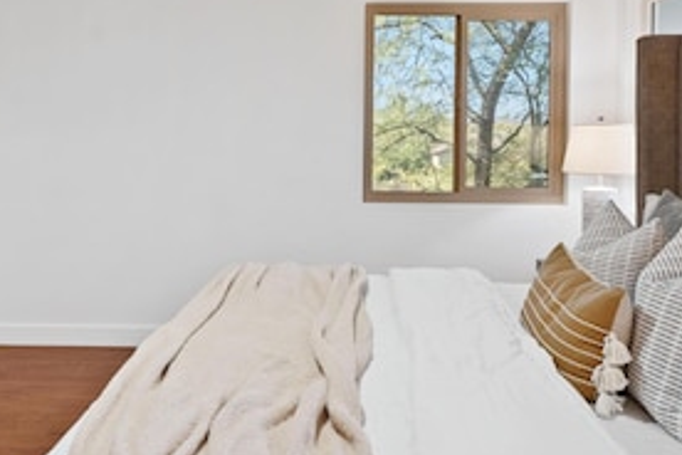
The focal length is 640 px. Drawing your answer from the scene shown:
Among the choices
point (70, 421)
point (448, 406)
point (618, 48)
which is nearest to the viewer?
point (448, 406)

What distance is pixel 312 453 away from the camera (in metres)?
1.31

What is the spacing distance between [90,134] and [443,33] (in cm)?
221

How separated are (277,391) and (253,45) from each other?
2.64 meters

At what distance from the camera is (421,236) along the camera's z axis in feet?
12.8

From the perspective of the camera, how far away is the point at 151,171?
151 inches

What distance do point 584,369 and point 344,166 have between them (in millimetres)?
2329

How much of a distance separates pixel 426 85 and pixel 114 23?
1.90 m

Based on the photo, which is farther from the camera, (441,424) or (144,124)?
(144,124)

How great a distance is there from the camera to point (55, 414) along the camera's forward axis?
3043 millimetres

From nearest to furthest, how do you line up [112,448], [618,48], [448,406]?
[112,448]
[448,406]
[618,48]

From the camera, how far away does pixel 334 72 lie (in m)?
3.74

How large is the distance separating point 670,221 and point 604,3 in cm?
202

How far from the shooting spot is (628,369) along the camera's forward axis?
1658mm

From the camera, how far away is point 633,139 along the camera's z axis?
315 centimetres

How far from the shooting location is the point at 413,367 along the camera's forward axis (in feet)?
5.91

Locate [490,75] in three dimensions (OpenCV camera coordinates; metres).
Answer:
(0.89, -0.93, 3.79)

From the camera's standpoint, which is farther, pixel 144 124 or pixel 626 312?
pixel 144 124

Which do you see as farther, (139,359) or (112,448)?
(139,359)

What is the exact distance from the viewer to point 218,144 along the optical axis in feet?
12.5

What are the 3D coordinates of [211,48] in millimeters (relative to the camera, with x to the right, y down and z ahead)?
(-778, -1084, 3714)

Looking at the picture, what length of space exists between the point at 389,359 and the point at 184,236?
2293 mm

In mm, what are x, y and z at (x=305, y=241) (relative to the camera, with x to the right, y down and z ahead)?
(-219, 53, 3885)
